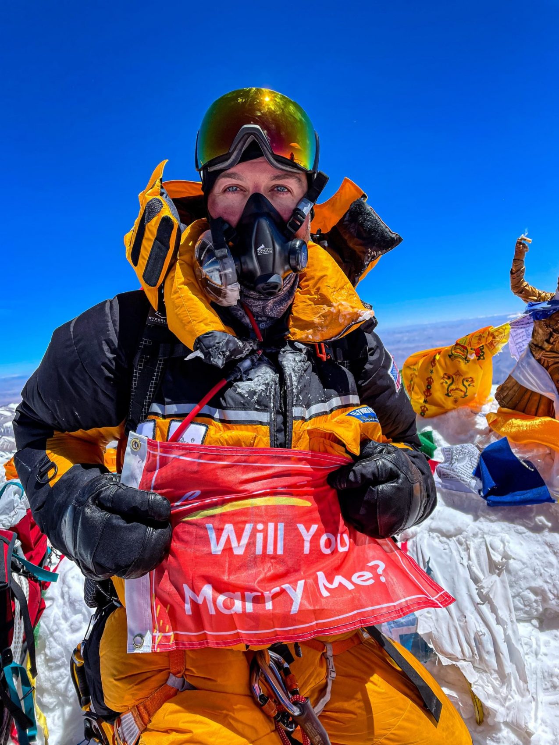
1. What's the actual width across the black leather glove @ (112,526)?
A: 6.1 centimetres B: 2.9 centimetres C: 12.7 centimetres D: 26.5 centimetres
C
2. Please tell me how long the reflective goggle lens @ (265,116) is.
A: 38.0 centimetres B: 17.7 centimetres
B
3. The red banner @ (258,552), length end to end?
A: 32.6 centimetres B: 45.7 centimetres C: 64.0 centimetres D: 23.3 centimetres
B
4. Is the red banner @ (258,552) nearer the camera than the reflective goggle lens @ (265,116), or is it the reverse?
A: the reflective goggle lens B: the red banner
B
